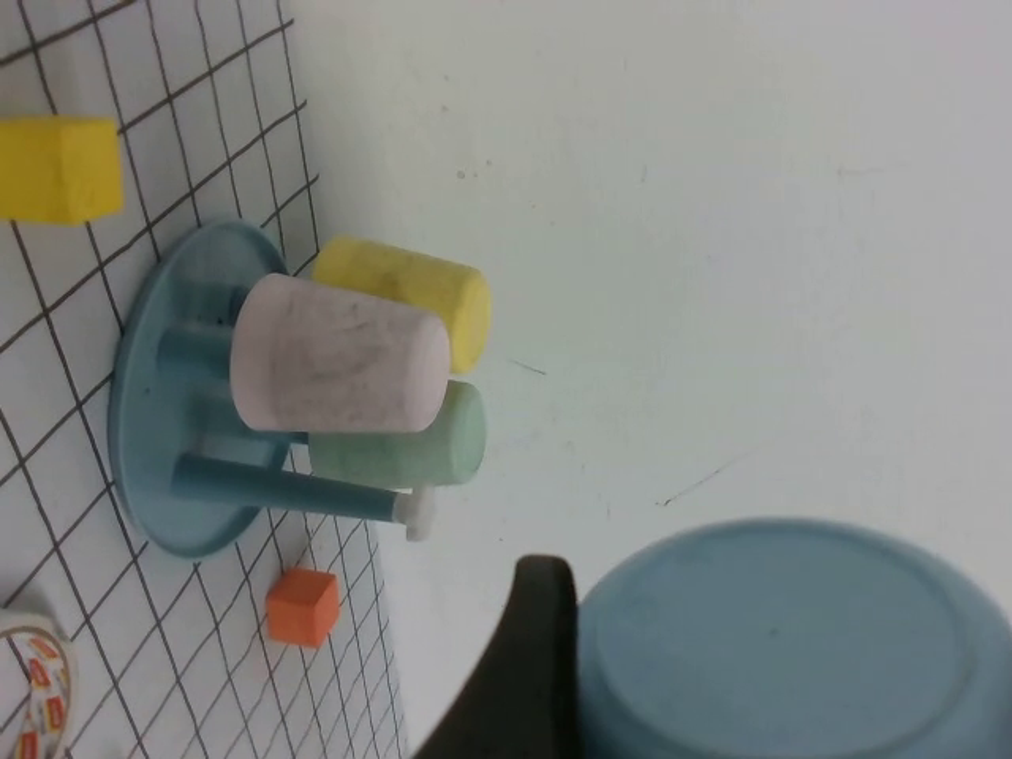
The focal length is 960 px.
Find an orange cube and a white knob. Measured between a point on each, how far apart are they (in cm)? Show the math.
Orange cube: pixel (302, 606), depth ≈ 66.8 cm
White knob: pixel (421, 514), depth ≈ 50.6 cm
Gap across the image ≈ 12.8 cm
Depth gap = 66.8 − 50.6 = 16.2 cm
Distance = √(gap across the image² + depth gap²) = √(12.8² + 16.2²) = 20.6 cm
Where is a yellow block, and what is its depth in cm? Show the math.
Location: (59, 168)
Edges: (61, 116), (61, 225)
Apparent size = 225 − 116 = 109 px
Actual size ≈ 4.2 cm
Depth = focal length × actual size / apparent size = 960 × 4.2 / 109 = 37.0 cm
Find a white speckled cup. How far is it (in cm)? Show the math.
Location: (340, 356)
Edges: (232, 348), (450, 374)
Apparent size = √((450 − 232)² + (374 − 348)²) = 220 px
Actual size ≈ 10.6 cm
Depth = focal length × actual size / apparent size = 960 × 10.6 / 220 = 46.3 cm
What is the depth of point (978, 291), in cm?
59.8
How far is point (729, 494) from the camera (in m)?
0.737
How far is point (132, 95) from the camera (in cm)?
46.8
